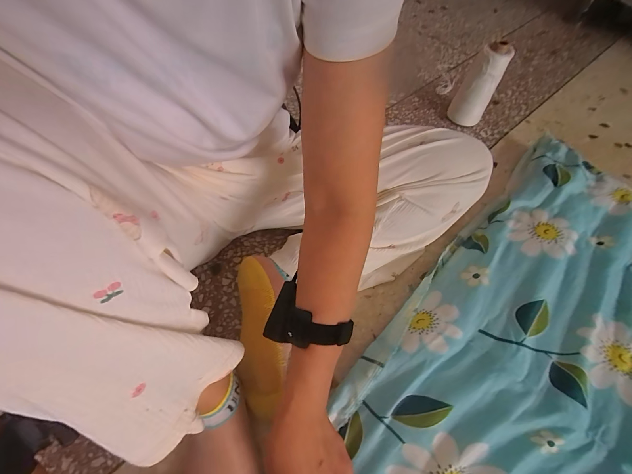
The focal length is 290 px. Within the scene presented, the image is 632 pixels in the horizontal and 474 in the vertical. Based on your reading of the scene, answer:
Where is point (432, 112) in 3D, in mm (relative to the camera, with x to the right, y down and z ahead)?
(294, -315, 721)

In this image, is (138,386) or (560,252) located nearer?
(138,386)

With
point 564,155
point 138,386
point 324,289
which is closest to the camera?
point 138,386

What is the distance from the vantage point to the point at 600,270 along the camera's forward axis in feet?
1.52

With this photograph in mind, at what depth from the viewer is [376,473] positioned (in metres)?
0.33

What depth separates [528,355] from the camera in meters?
0.39

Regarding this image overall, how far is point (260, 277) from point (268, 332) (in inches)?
3.76

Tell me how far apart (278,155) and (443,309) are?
0.34m

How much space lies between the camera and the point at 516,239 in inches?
19.38

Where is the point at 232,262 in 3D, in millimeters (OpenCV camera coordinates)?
(-146, 45, 498)

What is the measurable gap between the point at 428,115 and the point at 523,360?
583mm

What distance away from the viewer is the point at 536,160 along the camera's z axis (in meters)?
0.60

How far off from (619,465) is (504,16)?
1267mm

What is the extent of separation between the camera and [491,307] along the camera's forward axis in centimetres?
42.8

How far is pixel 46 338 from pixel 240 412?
263 mm

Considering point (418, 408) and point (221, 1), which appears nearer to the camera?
point (221, 1)

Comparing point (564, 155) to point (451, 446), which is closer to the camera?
point (451, 446)

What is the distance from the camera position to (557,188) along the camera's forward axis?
0.53 meters

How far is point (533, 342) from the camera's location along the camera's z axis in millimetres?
401

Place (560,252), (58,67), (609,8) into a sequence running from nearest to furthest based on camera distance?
(58,67) < (560,252) < (609,8)

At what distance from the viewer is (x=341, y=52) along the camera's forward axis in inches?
7.46

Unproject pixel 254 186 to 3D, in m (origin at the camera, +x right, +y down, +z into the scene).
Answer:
(-0.081, -0.066, 0.376)

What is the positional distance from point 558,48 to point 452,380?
105.1cm
